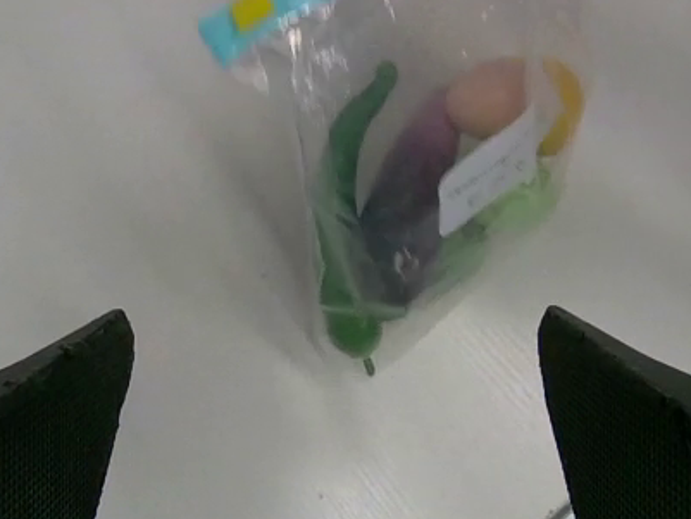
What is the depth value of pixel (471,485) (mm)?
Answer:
429 millimetres
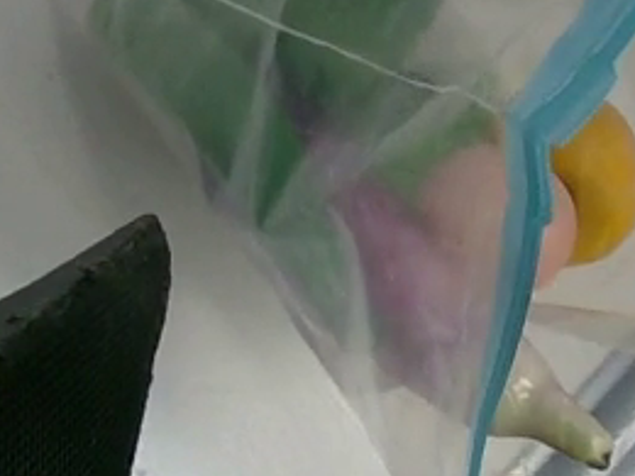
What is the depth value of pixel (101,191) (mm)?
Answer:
350 millimetres
